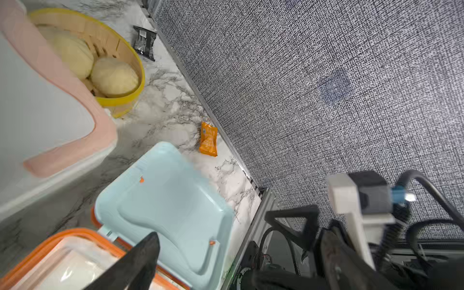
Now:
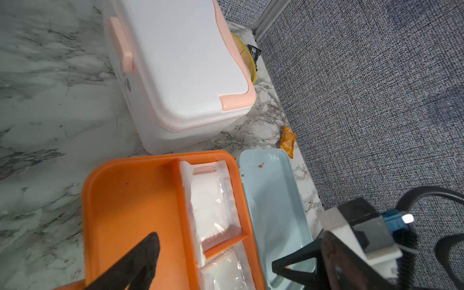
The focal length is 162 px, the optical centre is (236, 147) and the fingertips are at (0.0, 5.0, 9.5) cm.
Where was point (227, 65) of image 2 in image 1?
[45, 102]
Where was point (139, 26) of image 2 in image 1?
out of view
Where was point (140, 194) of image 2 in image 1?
out of view
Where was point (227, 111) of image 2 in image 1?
[52, 176]
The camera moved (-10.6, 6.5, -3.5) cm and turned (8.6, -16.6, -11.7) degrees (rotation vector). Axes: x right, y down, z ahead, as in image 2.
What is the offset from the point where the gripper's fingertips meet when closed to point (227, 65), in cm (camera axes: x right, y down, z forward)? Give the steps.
Match in image 1: (45, 102)
Lens distortion: small
Without the rotation = (45, 102) rotated by (-8.6, 16.6, 11.7) degrees = (141, 110)
Parallax in x = 141 − 227 = -86 px
Pixels from centre = 141 − 236 = -95 px
Depth = (focal length × move right − pixels from centre × move ahead) ÷ parallax = (162 × (-10.6) − (-95) × (-3.5)) ÷ (-86) = (-1717.2 − 332.5) ÷ (-86) = -2049.7 ÷ (-86) = 23.8 cm
Right of the camera ≈ -1.3 cm
Down from the camera ≈ -11.4 cm
Offset = (right, down, depth) − fingertips = (-1.3, -11.4, 23.8) − (0.0, 5.0, 9.5) = (-1.3, -16.4, 14.3) cm
Between the fingers? no
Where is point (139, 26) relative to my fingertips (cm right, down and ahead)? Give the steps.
Match in image 1: out of view, so can't triangulate
Depth ≈ 16.9 cm
Right of the camera ≈ -10.2 cm
Down from the camera ≈ -11.9 cm
Offset = (right, down, depth) − fingertips = (-10.2, -11.9, 16.9) − (0.0, 5.0, 9.5) = (-10.2, -16.9, 7.4) cm
Between the fingers? no
